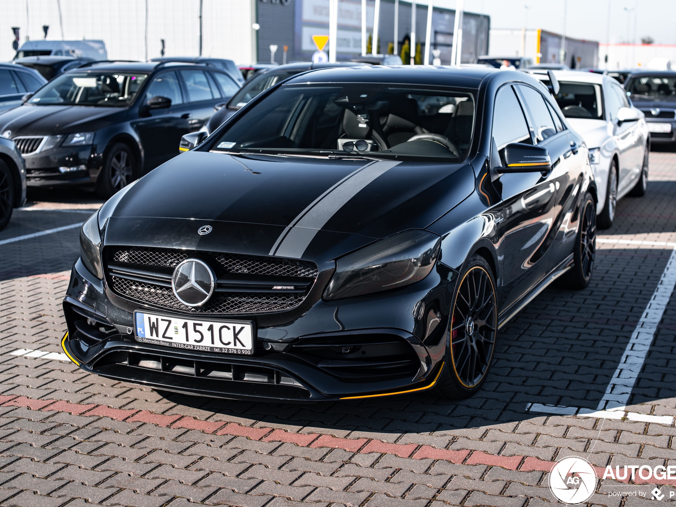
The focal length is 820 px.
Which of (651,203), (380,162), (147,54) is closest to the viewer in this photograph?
(380,162)

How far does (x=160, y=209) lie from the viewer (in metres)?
4.07

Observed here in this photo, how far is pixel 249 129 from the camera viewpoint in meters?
5.28

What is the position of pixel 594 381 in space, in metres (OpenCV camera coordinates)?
(1.45, 0.73, 4.63)

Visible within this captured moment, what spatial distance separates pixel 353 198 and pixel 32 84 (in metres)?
11.5

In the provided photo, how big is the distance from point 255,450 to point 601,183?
20.8 ft

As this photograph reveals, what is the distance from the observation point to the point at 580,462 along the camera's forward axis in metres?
3.60

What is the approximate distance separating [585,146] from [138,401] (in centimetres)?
424

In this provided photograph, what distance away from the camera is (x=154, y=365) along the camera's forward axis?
151 inches

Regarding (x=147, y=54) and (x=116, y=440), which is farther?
(x=147, y=54)

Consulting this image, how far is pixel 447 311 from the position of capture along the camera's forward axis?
3861mm

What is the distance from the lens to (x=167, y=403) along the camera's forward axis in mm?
4258

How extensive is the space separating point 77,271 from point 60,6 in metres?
63.6

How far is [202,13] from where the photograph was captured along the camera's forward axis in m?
59.8

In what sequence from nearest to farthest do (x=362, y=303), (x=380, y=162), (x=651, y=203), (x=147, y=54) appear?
(x=362, y=303) → (x=380, y=162) → (x=651, y=203) → (x=147, y=54)

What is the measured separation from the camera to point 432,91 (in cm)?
509

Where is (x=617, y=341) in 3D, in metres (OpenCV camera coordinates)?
(1.84, 0.58, 5.38)

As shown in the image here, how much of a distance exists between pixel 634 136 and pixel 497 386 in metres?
7.09

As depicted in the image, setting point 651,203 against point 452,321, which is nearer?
point 452,321

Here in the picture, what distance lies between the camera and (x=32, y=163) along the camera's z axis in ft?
34.8

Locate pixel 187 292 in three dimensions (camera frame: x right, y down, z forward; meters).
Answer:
(-0.68, 0.18, 3.71)

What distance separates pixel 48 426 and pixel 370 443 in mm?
1552

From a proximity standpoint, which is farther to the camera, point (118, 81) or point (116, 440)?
point (118, 81)
